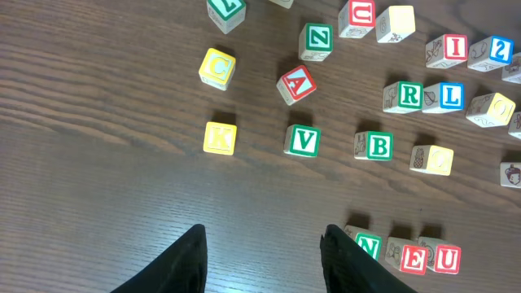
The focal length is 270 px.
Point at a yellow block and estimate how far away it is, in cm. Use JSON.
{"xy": [221, 133], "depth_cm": 26.4}
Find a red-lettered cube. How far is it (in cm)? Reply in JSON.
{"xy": [295, 85], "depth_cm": 27.5}
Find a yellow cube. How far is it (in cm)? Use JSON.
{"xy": [217, 67], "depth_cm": 26.6}
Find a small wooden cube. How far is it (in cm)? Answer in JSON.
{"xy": [491, 51], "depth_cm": 30.6}
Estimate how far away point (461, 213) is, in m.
0.33
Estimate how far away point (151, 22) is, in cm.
28.8
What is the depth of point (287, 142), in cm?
28.6
